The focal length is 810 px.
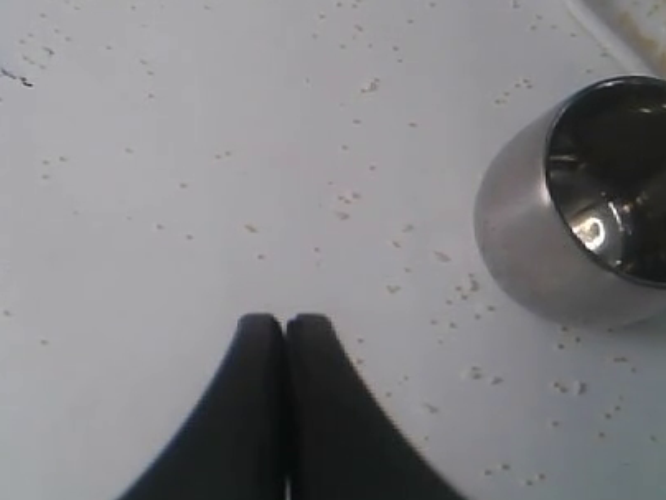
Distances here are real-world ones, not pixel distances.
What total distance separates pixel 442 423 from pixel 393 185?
9.2 cm

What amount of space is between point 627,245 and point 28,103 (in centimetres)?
24.0

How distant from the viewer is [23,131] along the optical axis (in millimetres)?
313

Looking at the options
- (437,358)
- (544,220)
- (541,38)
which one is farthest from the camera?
(541,38)

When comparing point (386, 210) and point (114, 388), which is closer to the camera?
point (114, 388)

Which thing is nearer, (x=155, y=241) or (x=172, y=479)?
(x=172, y=479)

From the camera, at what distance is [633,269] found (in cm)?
31.1

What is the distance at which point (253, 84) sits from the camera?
333 millimetres

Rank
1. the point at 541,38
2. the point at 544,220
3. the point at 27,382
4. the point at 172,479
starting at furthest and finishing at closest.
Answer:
1. the point at 541,38
2. the point at 27,382
3. the point at 544,220
4. the point at 172,479

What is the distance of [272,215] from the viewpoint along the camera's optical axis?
0.320 metres

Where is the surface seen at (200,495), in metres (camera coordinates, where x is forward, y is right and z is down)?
(0.074, -0.012, 0.022)

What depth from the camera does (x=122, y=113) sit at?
322 mm

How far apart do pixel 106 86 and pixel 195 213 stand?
0.066 m

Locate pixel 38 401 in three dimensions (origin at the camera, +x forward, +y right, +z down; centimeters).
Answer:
(28.9, -10.4, 5.3)

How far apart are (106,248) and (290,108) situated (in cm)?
9.4

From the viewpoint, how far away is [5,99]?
315mm

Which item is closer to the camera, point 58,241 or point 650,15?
point 58,241

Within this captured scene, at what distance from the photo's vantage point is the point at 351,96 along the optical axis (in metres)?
0.339

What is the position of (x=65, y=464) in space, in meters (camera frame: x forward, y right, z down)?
(0.286, -0.093, 0.073)

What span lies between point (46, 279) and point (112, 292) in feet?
0.082

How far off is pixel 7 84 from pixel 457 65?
0.621ft

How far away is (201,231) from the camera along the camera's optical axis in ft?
1.031

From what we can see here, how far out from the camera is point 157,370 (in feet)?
0.979
